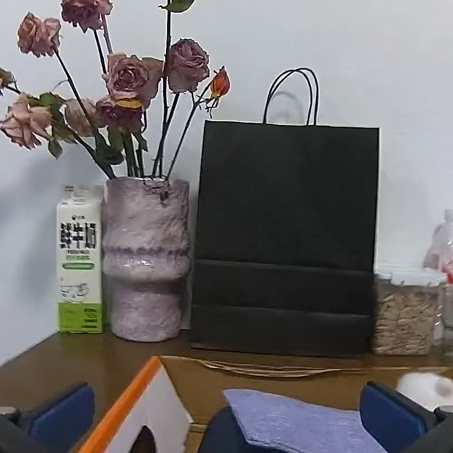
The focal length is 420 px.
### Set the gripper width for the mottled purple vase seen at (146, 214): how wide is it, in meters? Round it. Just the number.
0.13

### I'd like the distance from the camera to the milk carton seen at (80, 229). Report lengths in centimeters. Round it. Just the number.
61

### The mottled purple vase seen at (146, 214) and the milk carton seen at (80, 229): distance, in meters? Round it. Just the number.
0.12

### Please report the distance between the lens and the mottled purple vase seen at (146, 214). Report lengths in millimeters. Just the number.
570

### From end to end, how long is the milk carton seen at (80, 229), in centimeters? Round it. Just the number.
23

